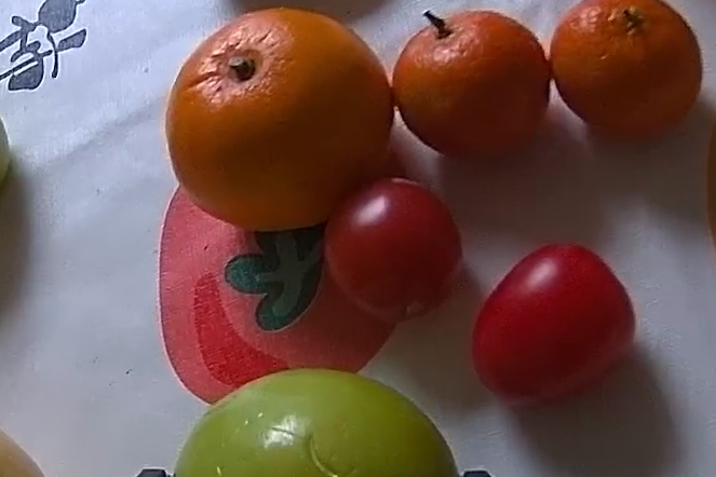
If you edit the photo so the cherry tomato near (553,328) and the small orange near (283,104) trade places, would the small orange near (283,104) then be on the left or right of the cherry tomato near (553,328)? right
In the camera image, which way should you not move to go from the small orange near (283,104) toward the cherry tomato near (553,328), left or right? left
